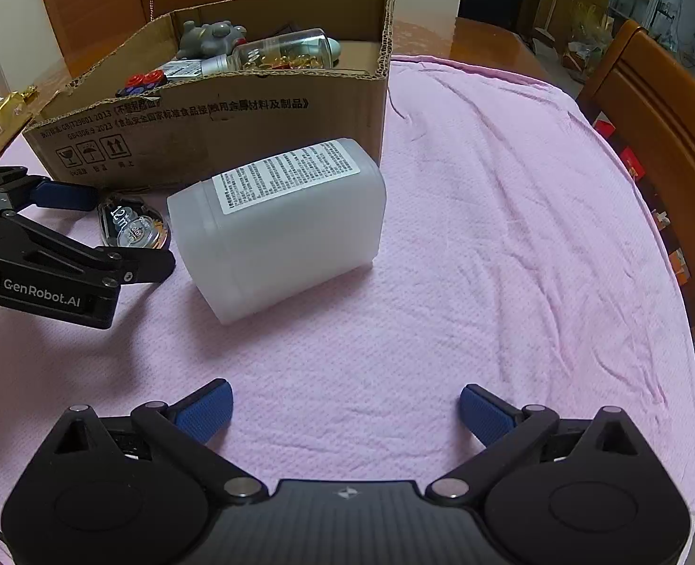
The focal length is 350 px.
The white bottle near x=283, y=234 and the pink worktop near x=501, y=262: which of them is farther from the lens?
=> The pink worktop
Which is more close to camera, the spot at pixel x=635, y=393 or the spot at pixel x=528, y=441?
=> The spot at pixel x=528, y=441
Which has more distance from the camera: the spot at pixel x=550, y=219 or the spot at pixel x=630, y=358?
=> The spot at pixel x=550, y=219
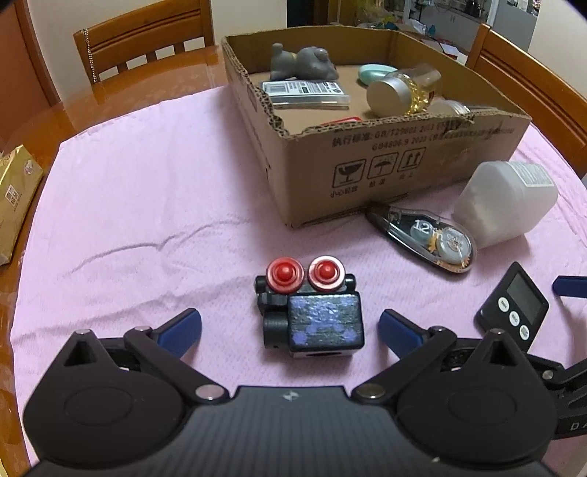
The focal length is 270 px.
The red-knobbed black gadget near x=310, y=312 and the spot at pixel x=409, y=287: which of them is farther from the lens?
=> The spot at pixel x=409, y=287
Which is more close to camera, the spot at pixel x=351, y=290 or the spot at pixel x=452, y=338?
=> The spot at pixel x=452, y=338
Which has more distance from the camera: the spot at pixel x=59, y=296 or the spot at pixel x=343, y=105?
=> The spot at pixel x=343, y=105
